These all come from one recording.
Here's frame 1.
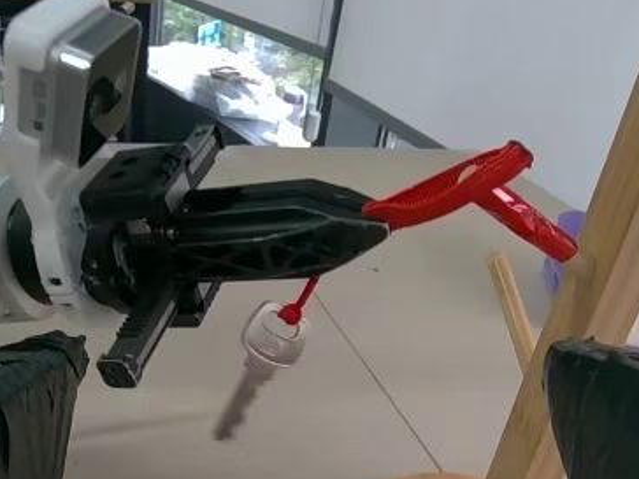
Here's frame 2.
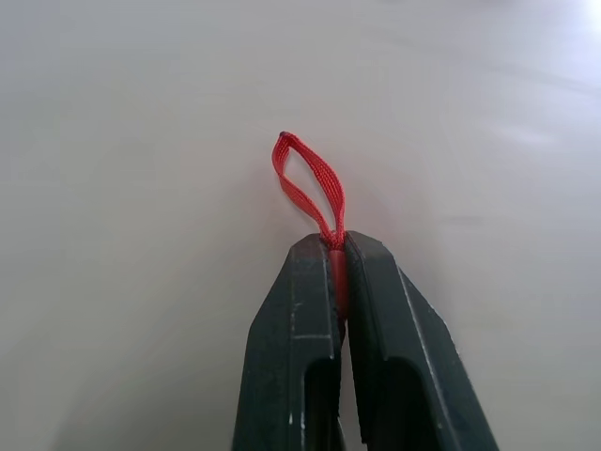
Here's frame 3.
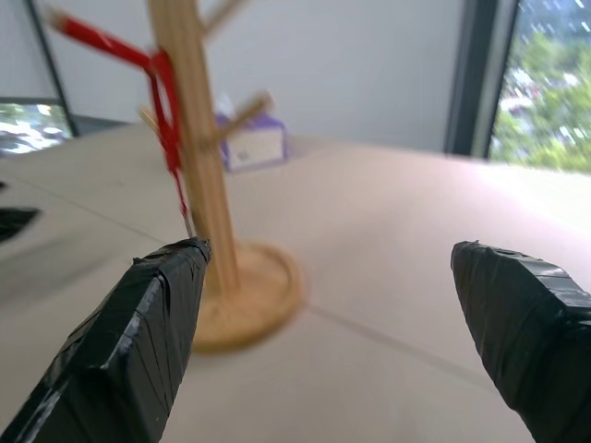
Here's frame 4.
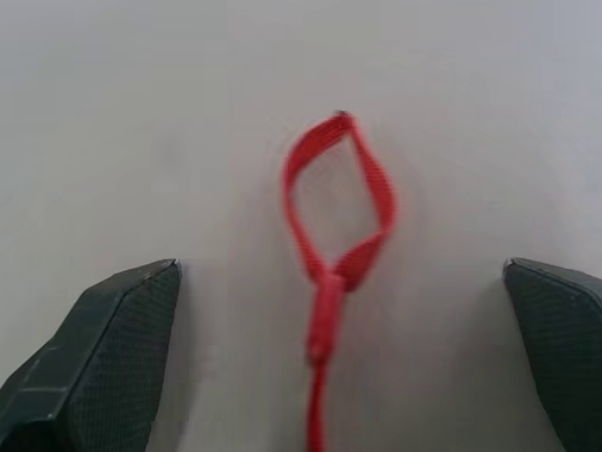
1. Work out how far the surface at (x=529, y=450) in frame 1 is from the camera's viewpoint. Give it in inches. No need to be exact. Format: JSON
{"estimate_in": 11}
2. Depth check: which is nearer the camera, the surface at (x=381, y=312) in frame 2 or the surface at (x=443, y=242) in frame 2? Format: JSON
{"estimate": "surface at (x=381, y=312) in frame 2"}
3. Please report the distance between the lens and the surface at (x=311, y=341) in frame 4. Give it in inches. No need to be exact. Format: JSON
{"estimate_in": 4}
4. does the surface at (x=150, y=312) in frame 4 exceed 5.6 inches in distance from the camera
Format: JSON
{"estimate": false}
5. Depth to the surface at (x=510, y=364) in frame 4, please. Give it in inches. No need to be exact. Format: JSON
{"estimate_in": 4}
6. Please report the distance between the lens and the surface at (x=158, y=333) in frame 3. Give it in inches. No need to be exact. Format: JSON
{"estimate_in": 3}
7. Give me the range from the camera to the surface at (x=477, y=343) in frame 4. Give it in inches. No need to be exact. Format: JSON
{"estimate_in": 4}
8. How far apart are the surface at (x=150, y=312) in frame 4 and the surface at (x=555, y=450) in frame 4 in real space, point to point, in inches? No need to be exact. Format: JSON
{"estimate_in": 3}
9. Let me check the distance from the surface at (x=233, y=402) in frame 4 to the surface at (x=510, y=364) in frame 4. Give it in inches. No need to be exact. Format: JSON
{"estimate_in": 2}
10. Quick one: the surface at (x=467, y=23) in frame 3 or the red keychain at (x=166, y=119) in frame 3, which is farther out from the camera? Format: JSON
{"estimate": "surface at (x=467, y=23) in frame 3"}
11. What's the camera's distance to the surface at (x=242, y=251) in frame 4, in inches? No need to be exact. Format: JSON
{"estimate_in": 4}
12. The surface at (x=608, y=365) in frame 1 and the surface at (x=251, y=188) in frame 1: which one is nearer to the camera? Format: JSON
{"estimate": "surface at (x=608, y=365) in frame 1"}
